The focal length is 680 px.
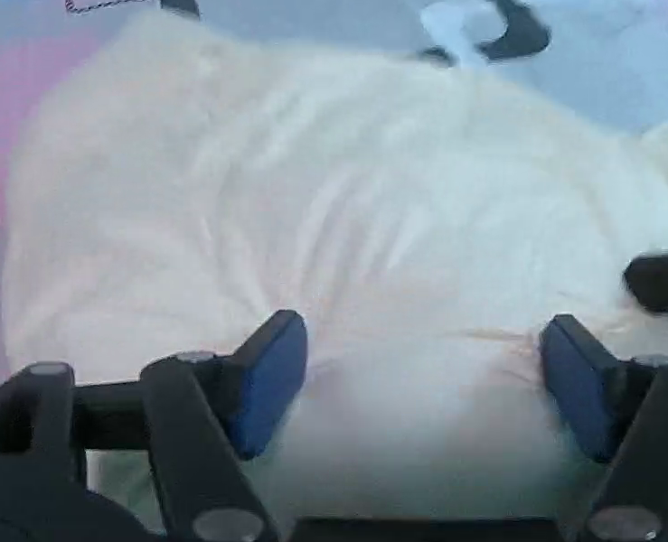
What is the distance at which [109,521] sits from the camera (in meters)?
0.07

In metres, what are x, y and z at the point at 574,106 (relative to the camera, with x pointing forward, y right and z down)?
(0.371, 0.140, -0.095)

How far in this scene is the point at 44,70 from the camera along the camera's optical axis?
14.66 inches

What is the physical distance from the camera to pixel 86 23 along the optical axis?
0.41 metres

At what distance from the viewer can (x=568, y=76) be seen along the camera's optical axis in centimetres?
39.2

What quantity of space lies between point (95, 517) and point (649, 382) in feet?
0.27

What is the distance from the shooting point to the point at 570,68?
0.40 metres

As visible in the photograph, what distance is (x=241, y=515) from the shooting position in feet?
0.22

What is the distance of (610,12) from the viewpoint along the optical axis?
0.46m

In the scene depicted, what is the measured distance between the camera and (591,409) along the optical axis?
0.364ft

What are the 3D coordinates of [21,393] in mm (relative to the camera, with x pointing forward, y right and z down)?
(94, -48, 20)

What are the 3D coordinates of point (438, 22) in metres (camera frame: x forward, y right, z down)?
(0.431, 0.069, -0.167)

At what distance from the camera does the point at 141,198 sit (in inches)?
7.67
